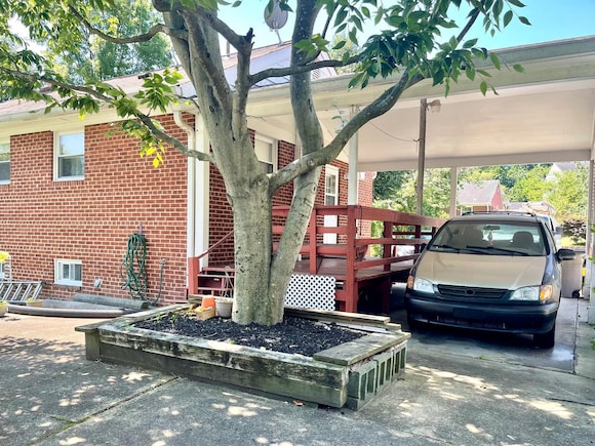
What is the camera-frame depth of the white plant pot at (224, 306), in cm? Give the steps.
Edge pixels: (224, 297), (224, 318)
True size across the view ≈ 23.9 cm
Size in the image = 318 - 297 = 21 px
Focal length ≈ 460 px
Depth = focal length * true size / size in the image = 460 * 23.9 / 21 = 523.5 cm
